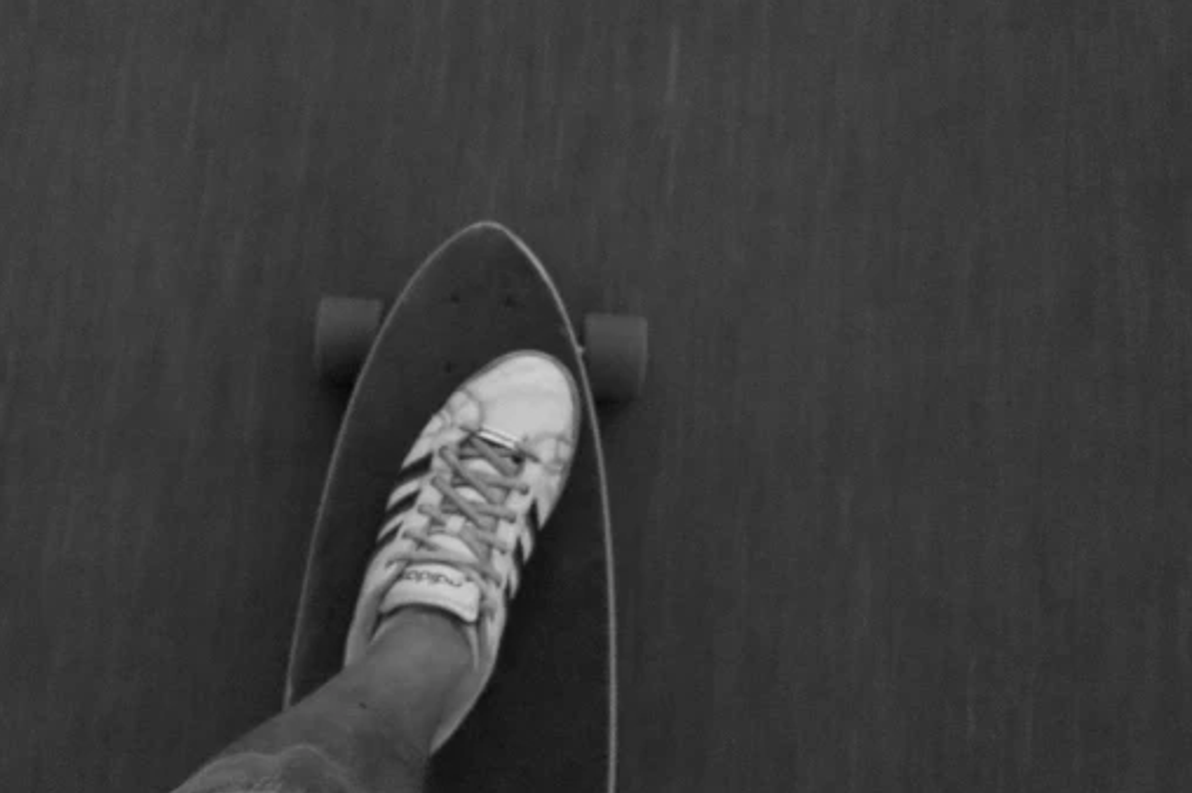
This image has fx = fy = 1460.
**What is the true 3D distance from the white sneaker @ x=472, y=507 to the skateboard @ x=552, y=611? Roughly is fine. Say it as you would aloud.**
nine centimetres

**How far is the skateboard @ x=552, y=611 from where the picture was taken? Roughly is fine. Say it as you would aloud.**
one hundred one centimetres

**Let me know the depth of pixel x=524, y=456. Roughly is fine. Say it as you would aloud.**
one hundred centimetres

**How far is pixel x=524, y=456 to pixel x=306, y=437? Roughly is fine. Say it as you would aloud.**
seventeen centimetres

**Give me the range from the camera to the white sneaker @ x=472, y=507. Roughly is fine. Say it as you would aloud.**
ninety-nine centimetres

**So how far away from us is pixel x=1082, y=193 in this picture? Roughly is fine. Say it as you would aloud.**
one hundred seven centimetres

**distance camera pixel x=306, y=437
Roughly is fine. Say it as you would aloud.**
one hundred six centimetres

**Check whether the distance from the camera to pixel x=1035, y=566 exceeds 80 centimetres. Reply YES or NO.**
YES

